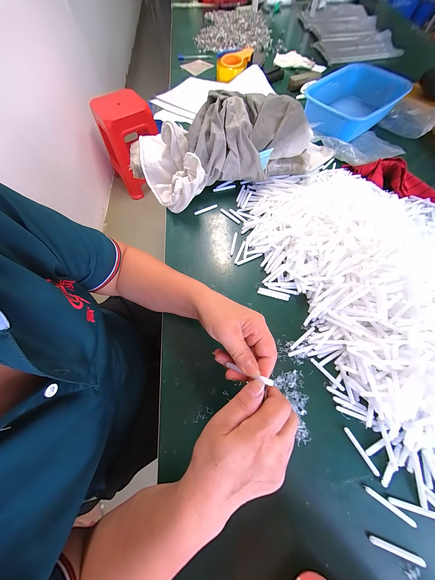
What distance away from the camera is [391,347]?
275 millimetres

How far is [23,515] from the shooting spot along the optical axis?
14.3 cm

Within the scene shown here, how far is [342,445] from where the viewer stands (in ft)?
0.86

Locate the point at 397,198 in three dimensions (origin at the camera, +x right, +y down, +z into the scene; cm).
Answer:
(41.2, -21.0, 42.0)

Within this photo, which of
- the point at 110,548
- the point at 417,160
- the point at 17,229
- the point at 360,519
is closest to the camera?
the point at 17,229

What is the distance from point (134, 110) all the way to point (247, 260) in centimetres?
128.9

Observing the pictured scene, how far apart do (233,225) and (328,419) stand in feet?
1.30

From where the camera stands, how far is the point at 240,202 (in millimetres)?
444

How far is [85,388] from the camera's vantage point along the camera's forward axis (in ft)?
0.68

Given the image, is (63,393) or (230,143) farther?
(230,143)

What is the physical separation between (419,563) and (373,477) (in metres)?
0.08

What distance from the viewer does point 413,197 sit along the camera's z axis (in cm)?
43.3

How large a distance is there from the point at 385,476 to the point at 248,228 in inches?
17.66

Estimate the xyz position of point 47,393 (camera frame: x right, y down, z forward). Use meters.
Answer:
(-0.154, 0.094, 0.167)

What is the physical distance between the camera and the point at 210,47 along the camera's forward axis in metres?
0.76

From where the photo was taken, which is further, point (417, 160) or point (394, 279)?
point (417, 160)

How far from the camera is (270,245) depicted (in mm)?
379

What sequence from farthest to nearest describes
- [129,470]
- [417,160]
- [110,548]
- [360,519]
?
[417,160] → [129,470] → [360,519] → [110,548]

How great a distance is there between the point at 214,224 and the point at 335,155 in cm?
41.4

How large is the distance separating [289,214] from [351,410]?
1.191ft

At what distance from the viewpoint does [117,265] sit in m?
0.31

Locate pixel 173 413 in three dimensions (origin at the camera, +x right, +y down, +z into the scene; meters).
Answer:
(-0.067, 0.186, 0.277)

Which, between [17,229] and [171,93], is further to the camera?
[171,93]
